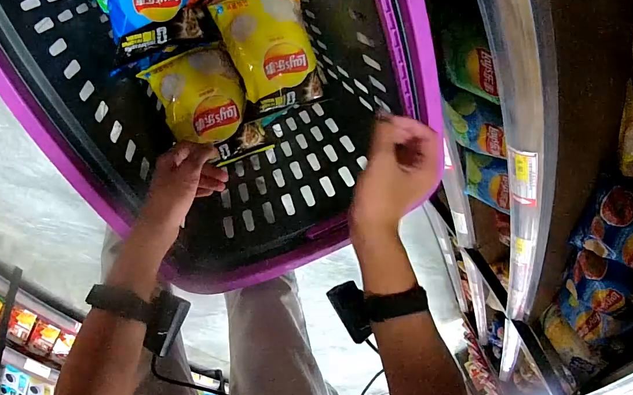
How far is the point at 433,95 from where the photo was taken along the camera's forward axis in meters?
0.393

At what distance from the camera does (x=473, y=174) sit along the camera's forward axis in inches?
24.05

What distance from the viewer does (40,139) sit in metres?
0.279

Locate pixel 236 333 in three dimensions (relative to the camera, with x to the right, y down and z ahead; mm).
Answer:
(-128, 225, 547)

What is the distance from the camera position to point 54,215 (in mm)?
873

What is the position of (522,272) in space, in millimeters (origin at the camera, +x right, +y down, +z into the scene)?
(374, 133, 552)

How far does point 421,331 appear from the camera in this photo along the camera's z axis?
1.042 feet

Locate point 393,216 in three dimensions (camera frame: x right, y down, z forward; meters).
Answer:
(0.075, 0.018, 0.342)

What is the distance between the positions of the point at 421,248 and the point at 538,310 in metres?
0.841

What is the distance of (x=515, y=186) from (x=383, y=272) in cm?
20.5

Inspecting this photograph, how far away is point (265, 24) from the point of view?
519 mm

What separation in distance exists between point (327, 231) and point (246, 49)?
30.8cm

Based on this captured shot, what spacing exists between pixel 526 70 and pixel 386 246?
210mm

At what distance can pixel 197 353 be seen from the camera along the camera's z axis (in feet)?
5.073

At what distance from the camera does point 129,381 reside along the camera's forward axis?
30.4 centimetres

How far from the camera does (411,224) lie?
4.475ft

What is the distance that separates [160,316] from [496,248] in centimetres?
84.7
